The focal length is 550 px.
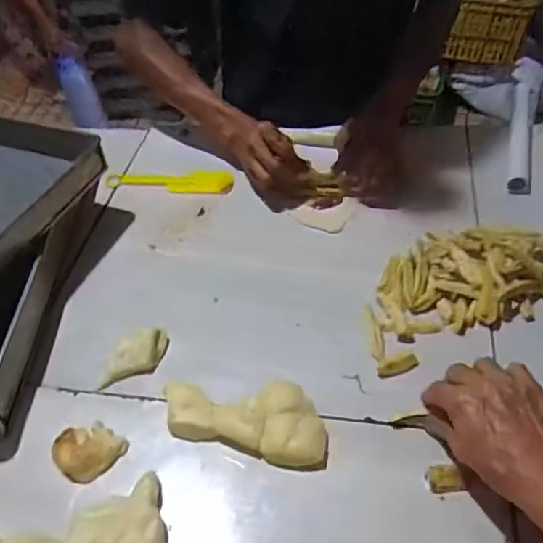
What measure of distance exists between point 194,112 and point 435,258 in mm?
428

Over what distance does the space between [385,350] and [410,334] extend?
3.3 cm

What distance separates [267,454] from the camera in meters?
0.491

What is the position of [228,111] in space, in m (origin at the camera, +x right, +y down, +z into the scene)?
(-0.062, -0.230, 0.785)

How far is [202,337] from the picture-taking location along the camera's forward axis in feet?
1.989

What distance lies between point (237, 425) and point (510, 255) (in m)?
0.346

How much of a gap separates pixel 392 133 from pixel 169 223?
0.339 meters

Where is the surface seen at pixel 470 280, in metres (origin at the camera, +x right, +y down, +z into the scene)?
(0.213, 0.010, 0.582)

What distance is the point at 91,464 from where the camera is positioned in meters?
0.502

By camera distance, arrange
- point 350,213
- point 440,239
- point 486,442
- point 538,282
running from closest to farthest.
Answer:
point 486,442
point 538,282
point 440,239
point 350,213

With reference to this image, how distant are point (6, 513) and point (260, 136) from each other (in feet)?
1.651

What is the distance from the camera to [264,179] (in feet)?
2.351

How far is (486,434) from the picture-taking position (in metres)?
0.408

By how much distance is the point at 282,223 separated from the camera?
72.5 cm

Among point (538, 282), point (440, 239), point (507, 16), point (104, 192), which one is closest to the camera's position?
point (538, 282)

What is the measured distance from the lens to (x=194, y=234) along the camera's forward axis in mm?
725

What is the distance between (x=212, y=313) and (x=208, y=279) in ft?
0.186

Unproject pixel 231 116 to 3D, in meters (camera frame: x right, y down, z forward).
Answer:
(-0.057, -0.222, 0.783)

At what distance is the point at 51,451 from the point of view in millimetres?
517

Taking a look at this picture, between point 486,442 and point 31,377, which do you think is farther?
point 31,377

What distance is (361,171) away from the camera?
752 millimetres

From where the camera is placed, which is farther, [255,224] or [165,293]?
[255,224]

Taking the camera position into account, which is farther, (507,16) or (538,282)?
(507,16)
